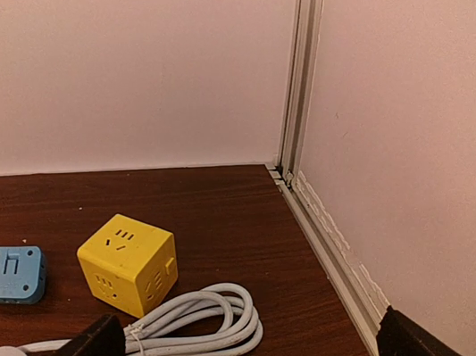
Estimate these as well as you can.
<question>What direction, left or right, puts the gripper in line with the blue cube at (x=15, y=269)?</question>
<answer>left</answer>
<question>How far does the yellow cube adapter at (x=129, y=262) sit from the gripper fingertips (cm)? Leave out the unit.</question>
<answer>14.2</answer>
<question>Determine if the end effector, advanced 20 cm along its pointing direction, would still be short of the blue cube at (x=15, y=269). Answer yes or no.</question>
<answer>no</answer>
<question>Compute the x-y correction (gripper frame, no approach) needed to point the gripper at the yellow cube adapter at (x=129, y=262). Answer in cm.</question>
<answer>left by 8.8, down by 5.4</answer>
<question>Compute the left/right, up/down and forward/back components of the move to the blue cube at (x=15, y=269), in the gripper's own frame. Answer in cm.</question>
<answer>left by 21.7, down by 8.1, forward by 9.7</answer>
